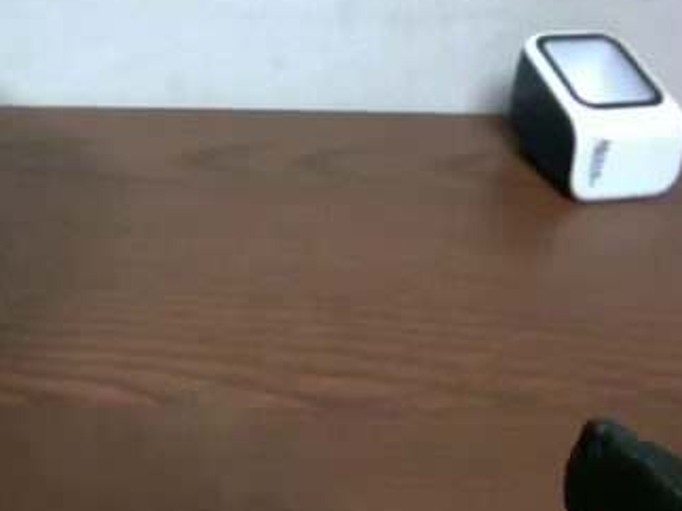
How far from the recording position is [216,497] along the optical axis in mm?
276

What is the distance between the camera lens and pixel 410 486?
29.7 centimetres

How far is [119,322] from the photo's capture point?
350 mm

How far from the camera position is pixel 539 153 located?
534mm

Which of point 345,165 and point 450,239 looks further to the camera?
point 345,165

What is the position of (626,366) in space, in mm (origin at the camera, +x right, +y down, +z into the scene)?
(143, 56, 377)

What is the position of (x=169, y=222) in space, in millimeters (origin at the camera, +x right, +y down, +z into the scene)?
(-110, -21, 431)

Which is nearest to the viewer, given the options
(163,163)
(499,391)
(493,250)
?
(499,391)

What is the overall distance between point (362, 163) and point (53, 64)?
27.9cm

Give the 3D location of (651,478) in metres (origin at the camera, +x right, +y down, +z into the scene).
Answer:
(0.034, 0.025, 0.083)

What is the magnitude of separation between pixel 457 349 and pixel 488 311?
4.1 cm

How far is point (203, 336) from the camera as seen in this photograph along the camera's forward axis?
0.35 metres

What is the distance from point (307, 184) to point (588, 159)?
18.9 cm

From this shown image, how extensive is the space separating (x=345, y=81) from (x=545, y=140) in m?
0.18

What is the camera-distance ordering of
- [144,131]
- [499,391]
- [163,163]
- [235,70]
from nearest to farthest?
[499,391] → [163,163] → [144,131] → [235,70]

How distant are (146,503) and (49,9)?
429mm

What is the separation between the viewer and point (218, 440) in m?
0.30

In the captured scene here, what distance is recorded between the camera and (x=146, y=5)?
0.54 meters

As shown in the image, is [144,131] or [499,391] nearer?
[499,391]

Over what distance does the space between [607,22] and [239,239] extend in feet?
1.25

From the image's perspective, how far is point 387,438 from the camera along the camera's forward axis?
1.035 feet

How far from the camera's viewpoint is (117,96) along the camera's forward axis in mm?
577

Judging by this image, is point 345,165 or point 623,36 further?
point 623,36
